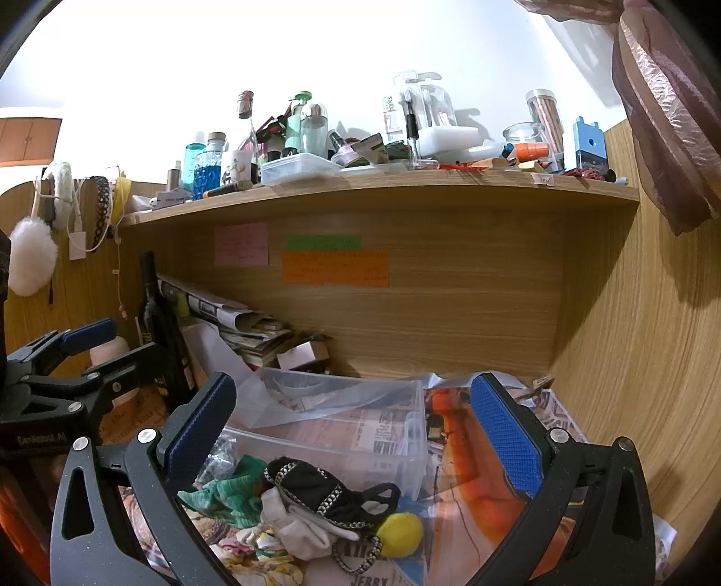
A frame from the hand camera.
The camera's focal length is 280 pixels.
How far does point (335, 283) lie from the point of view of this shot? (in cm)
50.4 centimetres
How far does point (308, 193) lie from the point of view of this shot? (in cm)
26.0 centimetres
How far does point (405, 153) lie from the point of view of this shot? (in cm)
24.6 centimetres
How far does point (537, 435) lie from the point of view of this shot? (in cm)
6.4 centimetres
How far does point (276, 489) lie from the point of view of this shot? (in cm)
21.0 centimetres
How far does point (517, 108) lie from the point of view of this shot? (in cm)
35.5 centimetres
